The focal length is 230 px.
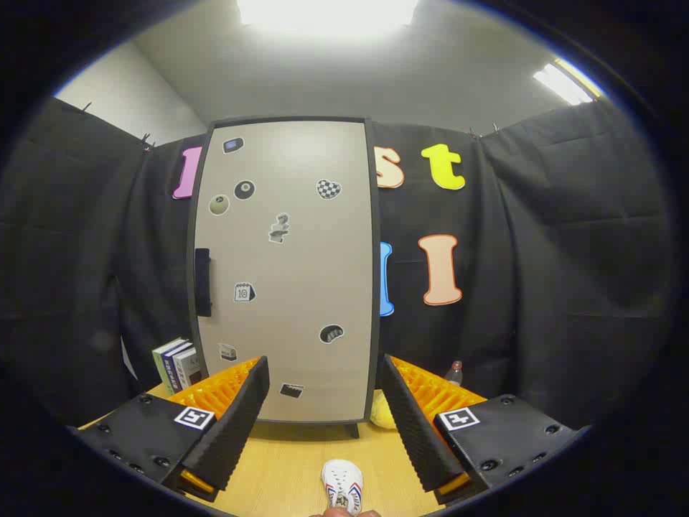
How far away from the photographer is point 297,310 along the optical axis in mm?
437

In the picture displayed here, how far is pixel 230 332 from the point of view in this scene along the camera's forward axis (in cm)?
41.8

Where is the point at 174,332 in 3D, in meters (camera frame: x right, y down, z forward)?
(-0.820, 0.405, 0.863)

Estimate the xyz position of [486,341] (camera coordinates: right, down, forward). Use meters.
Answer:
(0.689, 0.442, 0.910)

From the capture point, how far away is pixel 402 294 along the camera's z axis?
1019mm

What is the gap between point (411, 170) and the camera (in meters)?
1.049

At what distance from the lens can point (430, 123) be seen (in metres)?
2.161

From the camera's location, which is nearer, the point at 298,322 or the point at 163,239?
the point at 298,322

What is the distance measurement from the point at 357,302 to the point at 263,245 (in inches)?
8.69

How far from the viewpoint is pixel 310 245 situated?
17.36 inches

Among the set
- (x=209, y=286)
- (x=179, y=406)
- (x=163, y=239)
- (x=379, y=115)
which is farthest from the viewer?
(x=379, y=115)

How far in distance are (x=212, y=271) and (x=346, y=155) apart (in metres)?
0.387

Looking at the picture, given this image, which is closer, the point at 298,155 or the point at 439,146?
the point at 298,155

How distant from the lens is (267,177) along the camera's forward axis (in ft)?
1.431

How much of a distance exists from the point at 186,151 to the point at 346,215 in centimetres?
110.3

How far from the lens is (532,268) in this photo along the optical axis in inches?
32.52

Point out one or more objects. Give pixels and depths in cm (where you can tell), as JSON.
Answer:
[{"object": "shoe cabinet", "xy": [286, 269], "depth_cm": 43.5}, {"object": "dark handle", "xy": [202, 281], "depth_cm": 39.1}, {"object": "small bottle", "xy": [453, 373], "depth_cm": 60.4}, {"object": "small white shoe", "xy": [342, 485]}, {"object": "wooden table", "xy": [290, 467]}]

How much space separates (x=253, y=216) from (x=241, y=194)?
0.062 meters
